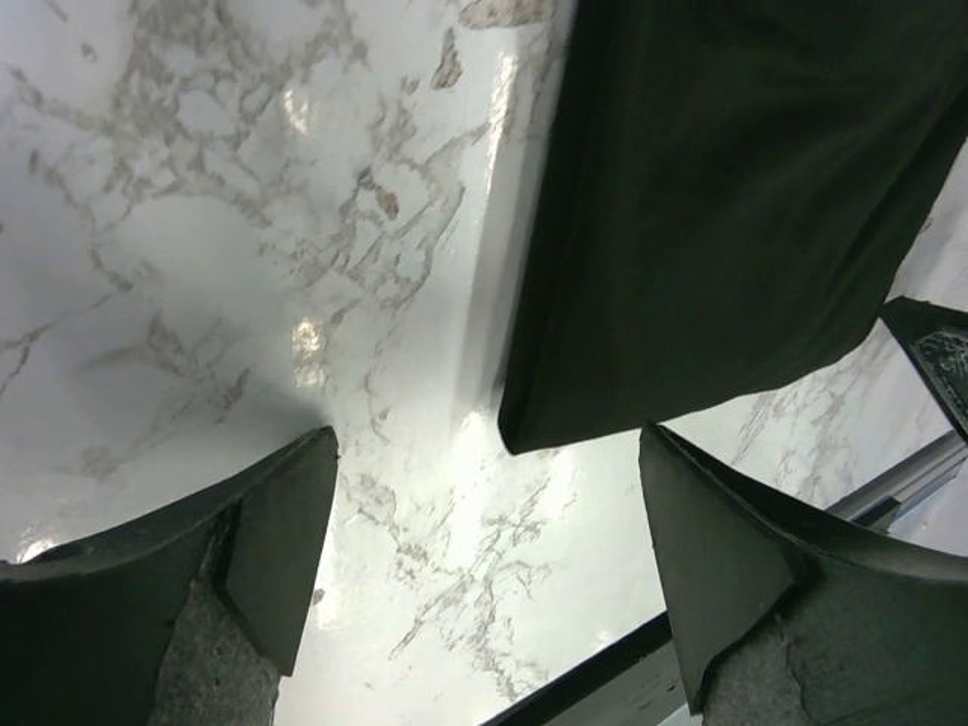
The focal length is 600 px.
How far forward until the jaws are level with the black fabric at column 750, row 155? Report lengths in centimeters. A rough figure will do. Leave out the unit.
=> 7
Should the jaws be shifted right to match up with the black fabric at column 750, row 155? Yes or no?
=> yes
